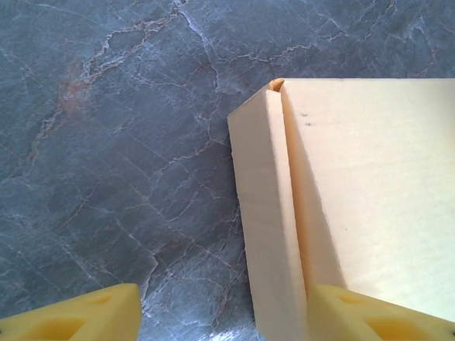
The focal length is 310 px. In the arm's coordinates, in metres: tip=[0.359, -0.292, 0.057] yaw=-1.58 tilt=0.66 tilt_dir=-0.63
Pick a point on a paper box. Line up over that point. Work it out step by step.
Paper box: at (378, 193)
Spot straight below the gripper: (184, 271)
Error right in the image ~ 0.056 m
Error up in the image ~ 0.032 m
Image right, in the arm's axes = (cos(yaw), sin(yaw)) = (cos(-1.58), sin(-1.58)) = (-0.009, -1.000)
Image up, in the arm's axes = (-sin(yaw), cos(yaw)) = (1.000, -0.009)
Move = error right * image right + error up * image up = 0.056 * (-0.009, -1.000) + 0.032 * (1.000, -0.009) = (0.031, -0.056) m
Target = tip + move = (0.359, -0.292) + (0.031, -0.056) = (0.390, -0.348) m
Length of the move = sqrt(0.031**2 + (-0.056)**2) = 0.064 m
Lined up to begin with (within 0.02 m)? 0.064 >= 0.02, so no
